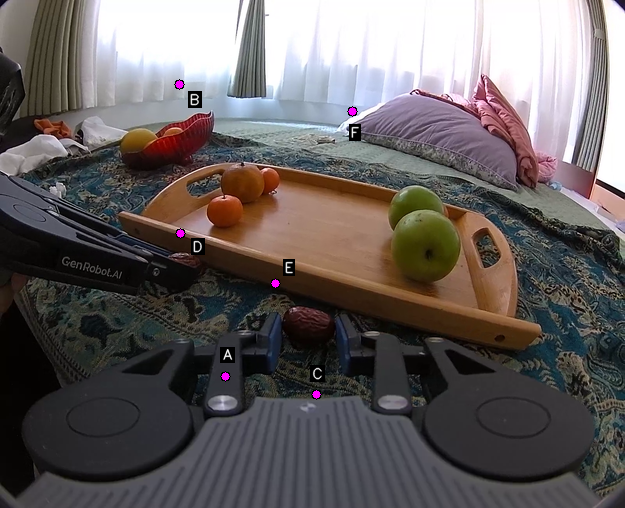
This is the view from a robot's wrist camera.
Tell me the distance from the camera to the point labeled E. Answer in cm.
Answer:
20.5 cm
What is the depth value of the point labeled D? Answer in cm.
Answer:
22.1 cm
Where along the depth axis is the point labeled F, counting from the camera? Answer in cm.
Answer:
161.4 cm
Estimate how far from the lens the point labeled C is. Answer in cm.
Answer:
13.5 cm
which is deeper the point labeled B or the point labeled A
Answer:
The point labeled B
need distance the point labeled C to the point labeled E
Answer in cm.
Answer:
9.0 cm
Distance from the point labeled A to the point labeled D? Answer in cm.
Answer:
18.0 cm
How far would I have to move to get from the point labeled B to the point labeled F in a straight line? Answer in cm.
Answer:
101.6 cm
